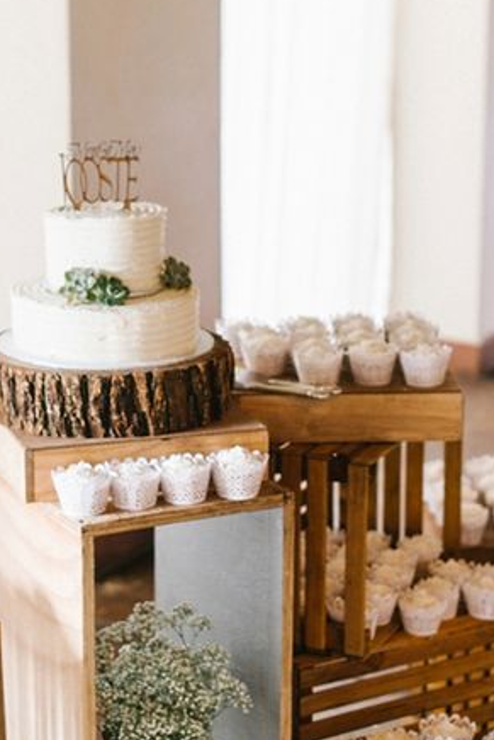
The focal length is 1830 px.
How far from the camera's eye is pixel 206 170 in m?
4.70

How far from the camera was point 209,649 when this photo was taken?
302 centimetres

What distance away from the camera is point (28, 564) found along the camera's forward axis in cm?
300

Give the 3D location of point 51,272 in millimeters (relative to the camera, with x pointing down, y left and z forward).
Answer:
(-159, 318, 2984)

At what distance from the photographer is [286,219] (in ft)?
18.7

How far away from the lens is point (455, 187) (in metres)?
6.25

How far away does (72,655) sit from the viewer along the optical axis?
112 inches

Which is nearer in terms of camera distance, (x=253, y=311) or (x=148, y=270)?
(x=148, y=270)

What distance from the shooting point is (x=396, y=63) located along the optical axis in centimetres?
627

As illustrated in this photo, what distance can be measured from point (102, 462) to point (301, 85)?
3018mm

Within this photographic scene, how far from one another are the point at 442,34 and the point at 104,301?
350 centimetres

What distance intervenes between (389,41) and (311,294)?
0.97 m

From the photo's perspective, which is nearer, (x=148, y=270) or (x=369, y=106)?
(x=148, y=270)

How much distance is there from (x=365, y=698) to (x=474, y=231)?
3199 mm

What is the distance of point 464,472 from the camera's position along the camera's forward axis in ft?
13.6

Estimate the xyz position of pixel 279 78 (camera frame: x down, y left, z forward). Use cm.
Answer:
(-88, -10, 556)

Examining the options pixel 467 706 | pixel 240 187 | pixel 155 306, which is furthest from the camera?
pixel 240 187

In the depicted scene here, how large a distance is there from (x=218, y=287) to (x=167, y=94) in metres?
0.57

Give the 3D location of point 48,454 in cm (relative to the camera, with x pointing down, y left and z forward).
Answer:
(13, 31, 287)

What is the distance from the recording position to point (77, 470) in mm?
2797

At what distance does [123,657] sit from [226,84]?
8.92 ft

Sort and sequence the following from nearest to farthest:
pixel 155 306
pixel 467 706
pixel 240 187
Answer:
1. pixel 155 306
2. pixel 467 706
3. pixel 240 187

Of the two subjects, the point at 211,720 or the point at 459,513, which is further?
the point at 459,513
